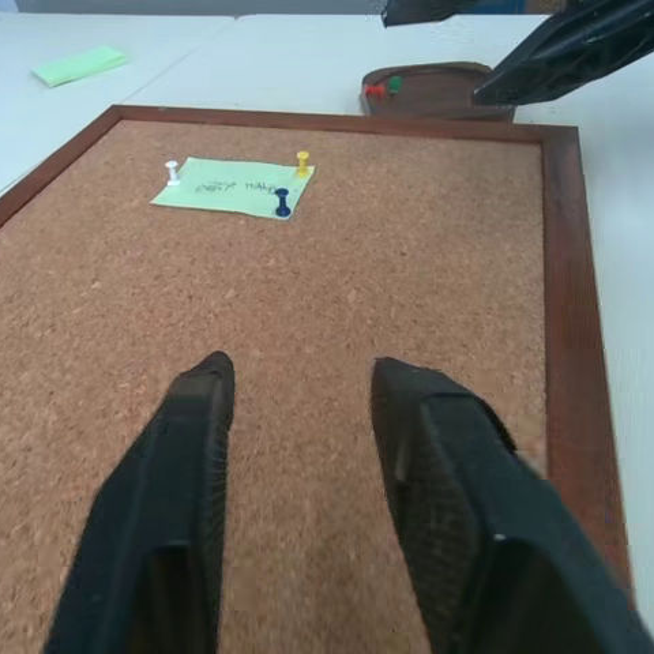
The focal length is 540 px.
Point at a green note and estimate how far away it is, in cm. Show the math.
Pixel: (97, 60)
Opposite edges: (39, 78), (120, 53)
Apparent span = sqrt((120 - 39)^2 + (78 - 53)^2) = 85 px
True span: about 8.0 cm
Depth = focal length * true span / apparent span = 540 * 8.0 / 85 = 50.8 cm
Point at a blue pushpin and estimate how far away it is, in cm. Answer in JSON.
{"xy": [281, 194], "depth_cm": 25.0}
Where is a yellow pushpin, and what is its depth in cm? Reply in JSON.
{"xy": [303, 156], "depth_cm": 28.0}
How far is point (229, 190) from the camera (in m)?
0.280
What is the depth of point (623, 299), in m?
0.210
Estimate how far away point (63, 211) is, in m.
0.282
